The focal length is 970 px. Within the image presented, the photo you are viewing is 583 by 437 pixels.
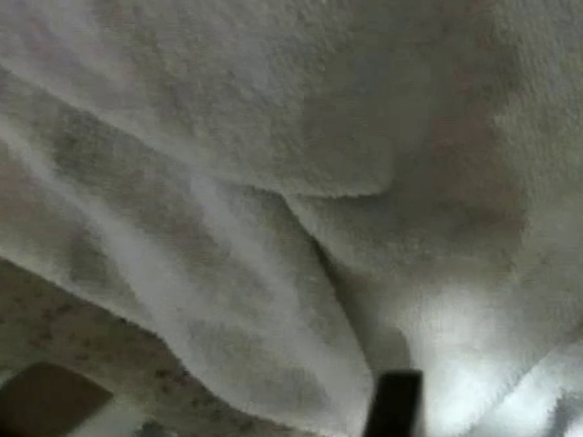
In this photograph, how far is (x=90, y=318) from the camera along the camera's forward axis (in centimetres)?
31.5

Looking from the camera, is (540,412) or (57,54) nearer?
(57,54)

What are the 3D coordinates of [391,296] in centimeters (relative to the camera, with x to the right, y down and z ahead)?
(2.9, 2.2, 27.8)

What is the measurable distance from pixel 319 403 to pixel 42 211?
96 mm

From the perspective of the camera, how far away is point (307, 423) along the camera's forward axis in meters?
0.309

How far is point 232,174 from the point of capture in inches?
9.55

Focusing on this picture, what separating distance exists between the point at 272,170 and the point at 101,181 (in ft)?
0.165

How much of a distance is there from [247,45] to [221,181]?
41mm

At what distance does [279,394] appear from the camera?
0.301 meters

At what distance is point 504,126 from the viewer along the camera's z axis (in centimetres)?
25.9

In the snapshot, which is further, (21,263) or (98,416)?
(98,416)

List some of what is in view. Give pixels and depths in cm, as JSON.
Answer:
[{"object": "towel", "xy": [573, 86], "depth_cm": 25.1}]

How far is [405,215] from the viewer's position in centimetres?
26.6

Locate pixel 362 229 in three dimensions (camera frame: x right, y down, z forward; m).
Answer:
(0.019, 0.003, 0.263)

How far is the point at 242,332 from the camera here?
28.5 cm

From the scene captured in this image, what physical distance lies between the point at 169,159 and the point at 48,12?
0.045m

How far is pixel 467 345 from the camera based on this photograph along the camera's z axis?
284 mm

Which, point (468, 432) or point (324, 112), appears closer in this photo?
point (324, 112)
